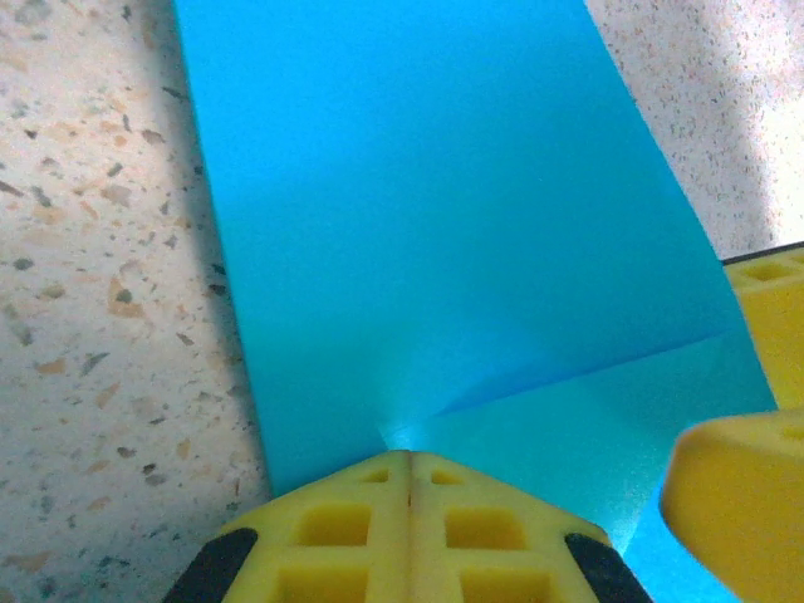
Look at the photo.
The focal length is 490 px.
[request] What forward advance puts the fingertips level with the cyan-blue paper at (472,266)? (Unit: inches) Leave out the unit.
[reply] 1.1
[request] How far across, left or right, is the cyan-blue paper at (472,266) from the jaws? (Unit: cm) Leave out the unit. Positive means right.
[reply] 1.3
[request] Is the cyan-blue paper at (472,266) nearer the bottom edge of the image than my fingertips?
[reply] no
